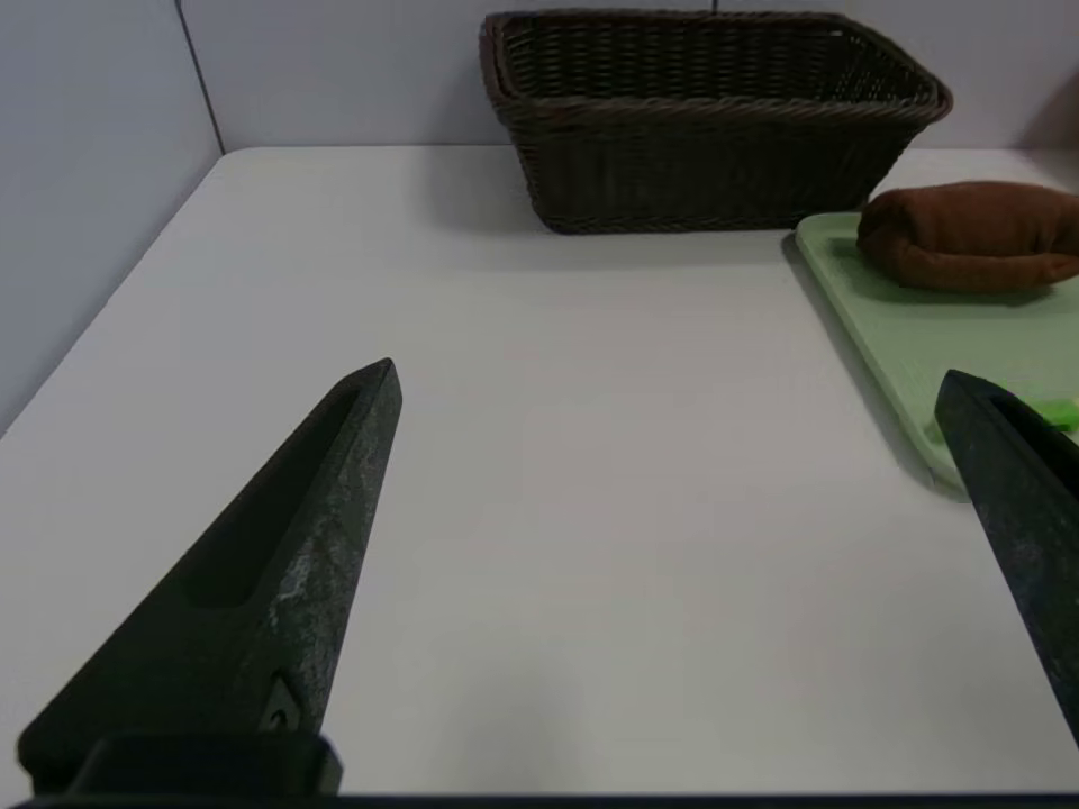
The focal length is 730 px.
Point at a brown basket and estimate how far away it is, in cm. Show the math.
Location: (698, 121)
Edge pixels: (501, 121), (935, 121)
Span in pixels = 935 - 501 = 434 px
Physical span: about 26.0 cm
Distance from the camera = focal length * physical span / span in pixels = 730 * 26.0 / 434 = 43.7 cm
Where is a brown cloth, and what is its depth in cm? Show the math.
Location: (963, 237)
Edge pixels: (982, 181), (982, 291)
Span in pixels = 291 - 181 = 110 px
Physical span: about 6.4 cm
Distance from the camera = focal length * physical span / span in pixels = 730 * 6.4 / 110 = 42.5 cm
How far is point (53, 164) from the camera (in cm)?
38.1
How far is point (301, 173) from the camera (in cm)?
55.7
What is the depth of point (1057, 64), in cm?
62.2
